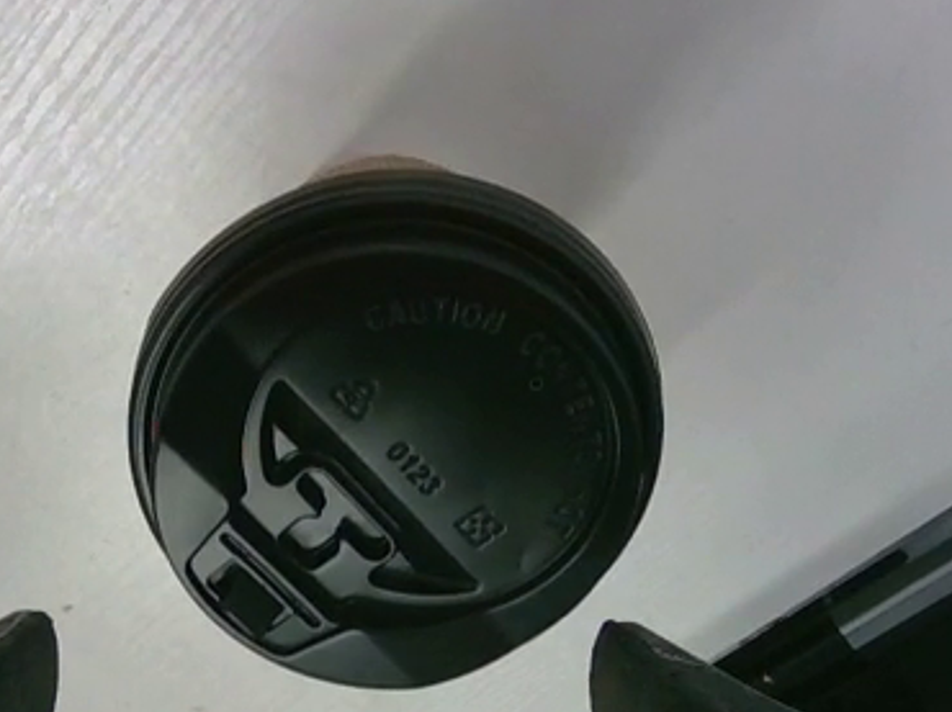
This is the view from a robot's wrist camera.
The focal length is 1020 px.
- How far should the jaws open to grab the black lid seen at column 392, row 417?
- 0.084 m
